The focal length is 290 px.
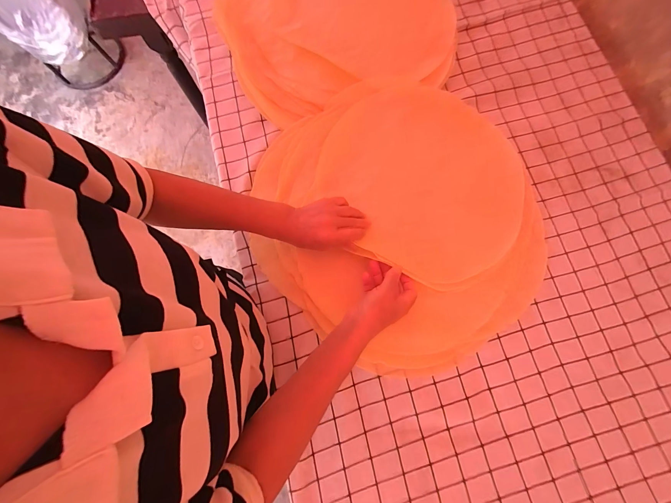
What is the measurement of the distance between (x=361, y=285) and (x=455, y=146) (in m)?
0.312

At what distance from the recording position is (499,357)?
46.7 cm

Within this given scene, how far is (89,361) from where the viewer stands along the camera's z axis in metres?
0.164

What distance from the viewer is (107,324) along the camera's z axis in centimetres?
16.1

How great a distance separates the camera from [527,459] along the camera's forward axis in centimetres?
42.9

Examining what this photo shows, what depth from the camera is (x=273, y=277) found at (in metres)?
0.491

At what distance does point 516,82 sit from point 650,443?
0.645 metres

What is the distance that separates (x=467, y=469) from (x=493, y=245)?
0.344 m

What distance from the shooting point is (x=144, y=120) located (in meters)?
1.501

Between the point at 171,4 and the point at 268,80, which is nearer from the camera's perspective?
the point at 268,80

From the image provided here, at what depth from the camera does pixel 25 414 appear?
138 mm

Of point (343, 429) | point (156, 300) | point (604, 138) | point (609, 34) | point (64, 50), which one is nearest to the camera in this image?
point (156, 300)

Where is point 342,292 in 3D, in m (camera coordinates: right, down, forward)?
(0.011, 0.064, 0.453)

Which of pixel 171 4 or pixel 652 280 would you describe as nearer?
pixel 652 280

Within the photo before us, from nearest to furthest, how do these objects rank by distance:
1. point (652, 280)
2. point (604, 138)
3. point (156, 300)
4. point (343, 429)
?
point (156, 300)
point (343, 429)
point (652, 280)
point (604, 138)

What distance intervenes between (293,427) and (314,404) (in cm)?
3.2

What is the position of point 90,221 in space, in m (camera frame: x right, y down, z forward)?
(-0.178, -0.022, 0.211)

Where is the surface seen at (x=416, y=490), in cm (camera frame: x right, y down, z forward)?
(11.8, 34.6, 42.2)

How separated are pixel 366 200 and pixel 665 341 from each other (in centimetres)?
52.9

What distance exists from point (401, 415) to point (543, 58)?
2.416 feet

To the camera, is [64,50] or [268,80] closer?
[268,80]

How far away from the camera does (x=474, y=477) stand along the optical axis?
16.78 inches

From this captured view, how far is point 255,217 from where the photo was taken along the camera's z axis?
43.2cm
